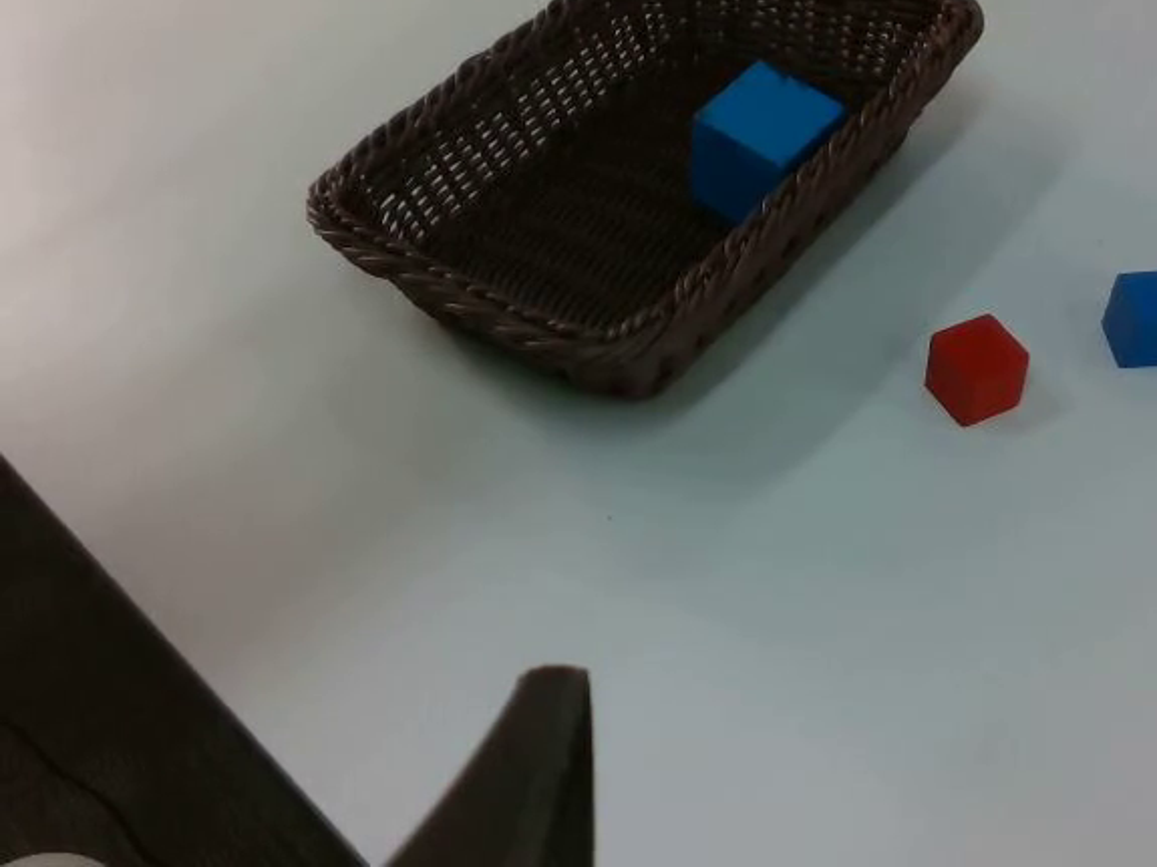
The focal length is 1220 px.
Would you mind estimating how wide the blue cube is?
About 7cm
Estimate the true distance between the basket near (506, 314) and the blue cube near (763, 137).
About 15cm
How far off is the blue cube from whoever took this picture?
About 53cm
